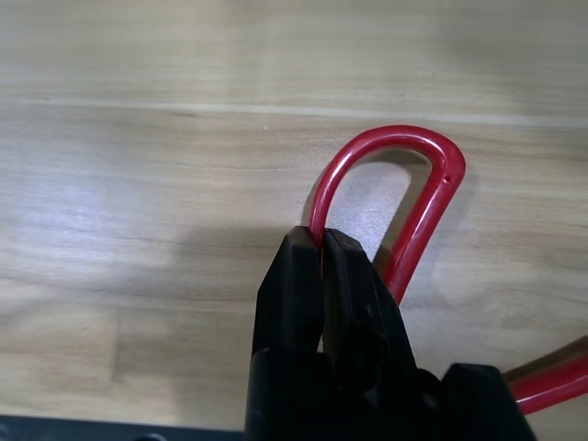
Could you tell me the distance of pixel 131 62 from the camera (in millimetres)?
150

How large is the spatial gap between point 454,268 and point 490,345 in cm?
3.0

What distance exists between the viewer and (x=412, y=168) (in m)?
0.136

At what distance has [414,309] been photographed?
13.2cm

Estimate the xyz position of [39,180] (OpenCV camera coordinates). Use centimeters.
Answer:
(-10.5, -1.9, 14.9)

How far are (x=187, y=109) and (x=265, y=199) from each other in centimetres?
5.0

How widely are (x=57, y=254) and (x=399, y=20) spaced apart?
167 millimetres

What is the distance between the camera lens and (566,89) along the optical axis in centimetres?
13.2

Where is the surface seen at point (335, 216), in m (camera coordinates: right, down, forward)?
(0.017, -0.004, 0.139)

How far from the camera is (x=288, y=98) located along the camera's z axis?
142 millimetres

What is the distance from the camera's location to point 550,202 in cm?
12.7

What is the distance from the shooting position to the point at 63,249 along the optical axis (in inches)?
5.73

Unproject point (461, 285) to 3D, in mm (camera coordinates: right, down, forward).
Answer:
(62, 22, 130)

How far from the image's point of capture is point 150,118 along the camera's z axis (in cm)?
14.6

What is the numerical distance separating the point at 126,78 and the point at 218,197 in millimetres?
67

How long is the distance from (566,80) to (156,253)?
6.61 inches

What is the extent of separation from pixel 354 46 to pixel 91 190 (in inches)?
4.74

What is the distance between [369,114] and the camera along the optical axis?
0.451 ft
